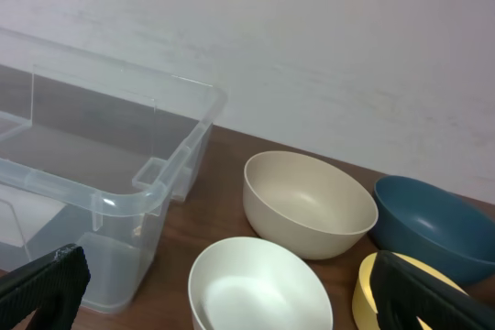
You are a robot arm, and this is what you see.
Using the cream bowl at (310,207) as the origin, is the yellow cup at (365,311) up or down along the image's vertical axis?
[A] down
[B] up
A
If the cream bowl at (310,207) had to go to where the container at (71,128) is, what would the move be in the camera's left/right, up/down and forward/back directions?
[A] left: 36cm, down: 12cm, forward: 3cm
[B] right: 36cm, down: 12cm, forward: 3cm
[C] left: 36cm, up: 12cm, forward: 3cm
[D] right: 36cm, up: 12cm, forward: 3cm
C
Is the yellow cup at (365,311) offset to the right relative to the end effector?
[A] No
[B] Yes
B
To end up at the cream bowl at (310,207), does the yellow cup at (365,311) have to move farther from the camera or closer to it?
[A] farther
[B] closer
A
